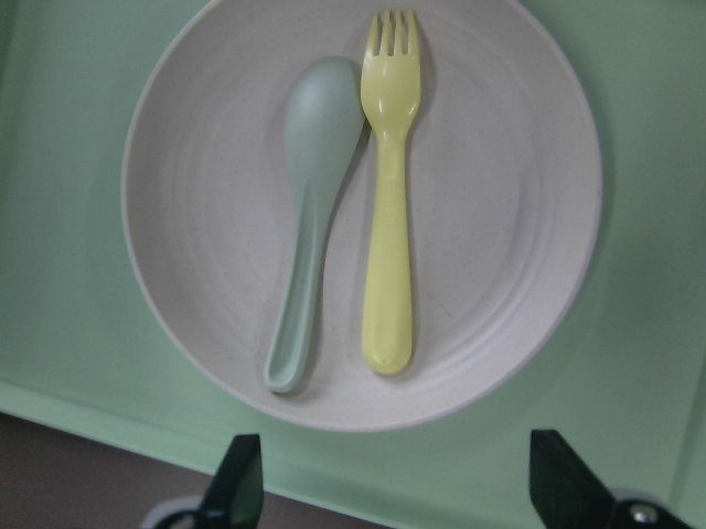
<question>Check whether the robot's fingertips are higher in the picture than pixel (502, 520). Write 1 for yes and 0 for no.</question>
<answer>1</answer>
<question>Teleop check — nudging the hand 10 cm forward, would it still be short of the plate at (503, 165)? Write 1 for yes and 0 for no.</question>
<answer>0</answer>
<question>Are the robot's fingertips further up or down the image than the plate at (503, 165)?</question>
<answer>Down</answer>
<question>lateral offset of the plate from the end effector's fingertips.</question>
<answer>Right by 5.3 cm</answer>
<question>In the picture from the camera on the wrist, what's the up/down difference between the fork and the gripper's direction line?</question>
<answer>Up by 13.1 cm</answer>
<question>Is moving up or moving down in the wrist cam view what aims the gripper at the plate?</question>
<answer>Up</answer>
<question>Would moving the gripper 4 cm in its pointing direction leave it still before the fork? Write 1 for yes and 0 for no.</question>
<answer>1</answer>
